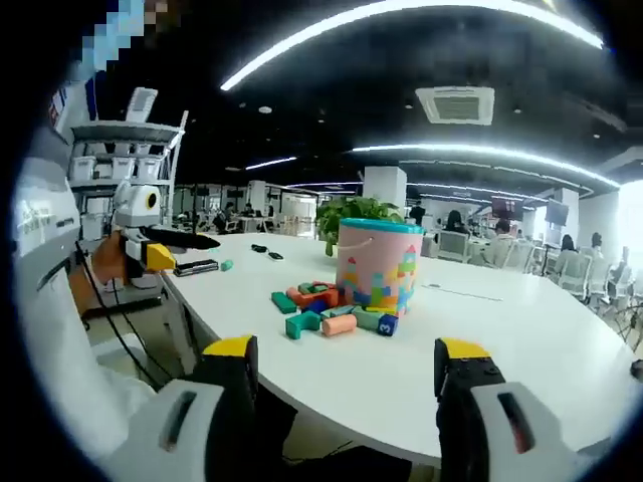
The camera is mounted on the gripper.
<question>Length of the straight line joining the surface at (457, 126) and the surface at (448, 282)?
(a) 556 cm
(b) 327 cm
(c) 192 cm</question>
<answer>(b) 327 cm</answer>
<question>If you stretched a string from the surface at (327, 384) straight to the surface at (427, 323), how long would it be?
(a) 27 cm
(b) 16 cm</question>
<answer>(a) 27 cm</answer>
<question>Can you tell how far the surface at (457, 126) is from the camera?
(a) 735 cm
(b) 441 cm
(c) 264 cm
(d) 159 cm</question>
<answer>(c) 264 cm</answer>
<question>Is the camera more than 200 cm away from the surface at (443, 121)?
(a) Yes
(b) No</question>
<answer>(a) Yes</answer>
